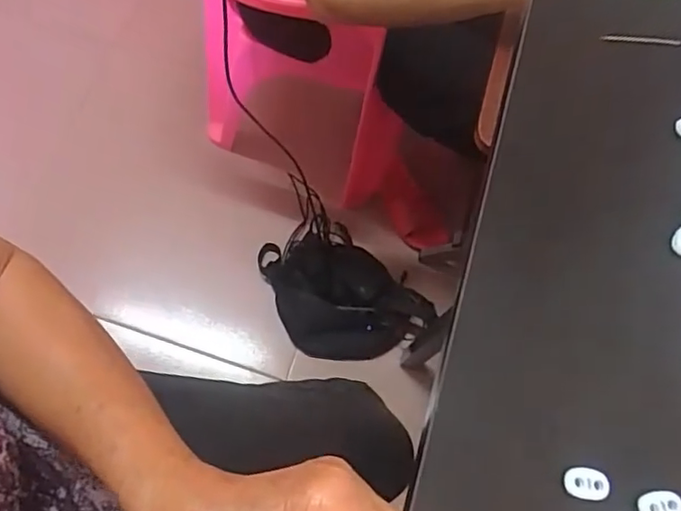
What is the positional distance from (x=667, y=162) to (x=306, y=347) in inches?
30.15

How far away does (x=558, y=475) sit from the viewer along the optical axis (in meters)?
0.32

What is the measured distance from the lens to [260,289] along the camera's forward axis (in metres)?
1.16

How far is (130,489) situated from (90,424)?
0.04 metres

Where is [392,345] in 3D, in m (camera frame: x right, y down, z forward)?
(0.090, 0.167, 1.084)

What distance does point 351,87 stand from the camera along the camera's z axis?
0.97 m

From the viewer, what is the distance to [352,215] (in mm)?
1197

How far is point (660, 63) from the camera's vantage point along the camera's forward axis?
0.45 meters

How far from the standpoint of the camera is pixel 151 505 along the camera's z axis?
0.769 ft

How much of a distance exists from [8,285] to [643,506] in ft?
1.18

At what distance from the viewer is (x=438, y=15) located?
0.69 meters

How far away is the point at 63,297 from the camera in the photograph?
0.33m

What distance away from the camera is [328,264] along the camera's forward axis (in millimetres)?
1119

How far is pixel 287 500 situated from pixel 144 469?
6.9cm

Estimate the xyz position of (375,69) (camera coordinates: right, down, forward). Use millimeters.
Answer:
(48, -283, 910)

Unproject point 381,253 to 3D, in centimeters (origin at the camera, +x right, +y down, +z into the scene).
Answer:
(7.8, -0.4, 121.9)

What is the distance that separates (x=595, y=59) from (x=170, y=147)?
5.337 feet
